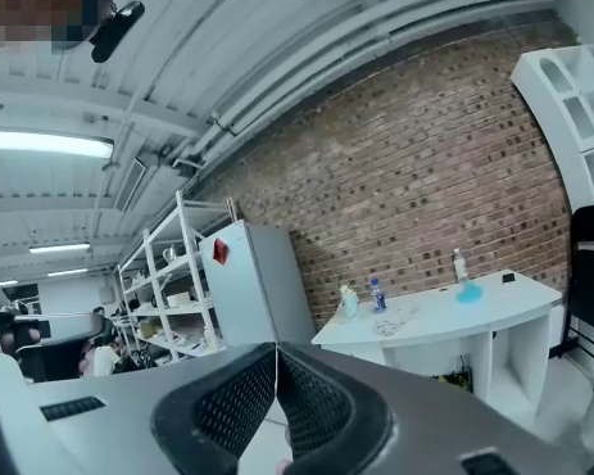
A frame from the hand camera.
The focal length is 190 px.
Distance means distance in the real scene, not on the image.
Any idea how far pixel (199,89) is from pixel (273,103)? Around 73 cm.
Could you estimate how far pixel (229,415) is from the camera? Around 6 cm.
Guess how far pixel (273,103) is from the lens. Around 146 cm.
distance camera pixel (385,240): Around 132 cm.
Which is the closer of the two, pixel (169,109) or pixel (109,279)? Pixel (169,109).
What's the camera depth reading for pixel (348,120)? Around 139 cm.
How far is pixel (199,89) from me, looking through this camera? Around 142 cm.
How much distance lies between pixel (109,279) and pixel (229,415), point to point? Around 679 cm.
